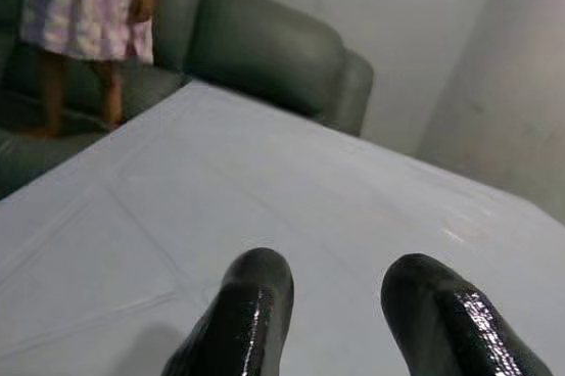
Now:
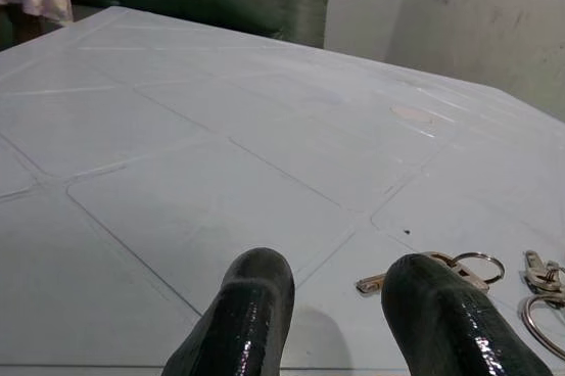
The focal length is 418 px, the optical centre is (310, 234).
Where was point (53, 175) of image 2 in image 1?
[189, 275]
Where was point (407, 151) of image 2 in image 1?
[468, 272]
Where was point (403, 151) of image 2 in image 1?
[465, 272]
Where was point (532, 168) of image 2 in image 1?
out of view
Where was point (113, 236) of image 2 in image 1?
hidden
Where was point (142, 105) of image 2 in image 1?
[241, 200]
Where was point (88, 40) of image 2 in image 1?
[181, 119]
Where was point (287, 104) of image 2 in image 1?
[357, 208]
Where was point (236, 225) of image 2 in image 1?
[348, 349]
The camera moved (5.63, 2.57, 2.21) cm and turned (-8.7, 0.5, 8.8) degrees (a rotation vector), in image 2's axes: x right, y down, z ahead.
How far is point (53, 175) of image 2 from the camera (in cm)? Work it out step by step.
Same point in image 1: (189, 275)
Lens distortion: small
With the camera's turn undone = (189, 275) rotated by (8.7, -0.5, -8.8) degrees = (189, 230)
Disparity in x = 189 - 53 = 136 px
Pixels from centre = 189 - 310 = -121 px
Depth = (focal length * move right - pixels from centre * move ahead) / disparity = (418 * 5.63 - (-121) * 2.21) / 136 = (2353.34 - (-267.41)) / 136 = 2620.75 / 136 = 19.3 cm
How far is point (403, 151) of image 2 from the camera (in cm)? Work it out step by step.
Same point in image 1: (465, 272)
Lens distortion: small
With the camera's turn undone = (465, 272) rotated by (8.7, -0.5, -8.8) degrees = (460, 185)
Disparity in x = 460 - 403 = 57 px
Pixels from centre = 460 - 310 = 150 px
Depth = (focal length * move right - pixels from centre * move ahead) / disparity = (418 * 5.63 - 150 * 2.21) / 57 = (2353.34 - 331.5) / 57 = 2021.84 / 57 = 35.5 cm
